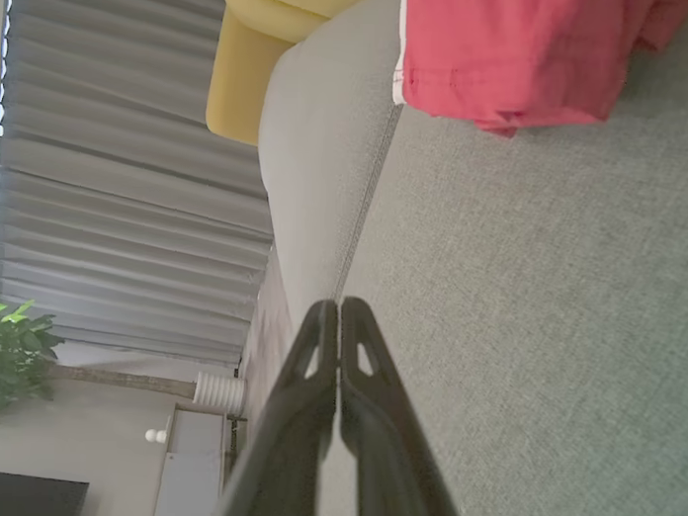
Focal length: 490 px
| measured depth of pixel (340, 208) | 2.0 feet |
| measured depth of pixel (35, 384) | 10.8 feet |
| measured depth of pixel (247, 411) | 10.9 feet |
| measured depth of pixel (255, 37) | 8.5 feet |
| measured depth of pixel (518, 414) | 0.6 feet |
| measured depth of pixel (224, 83) | 8.8 feet |
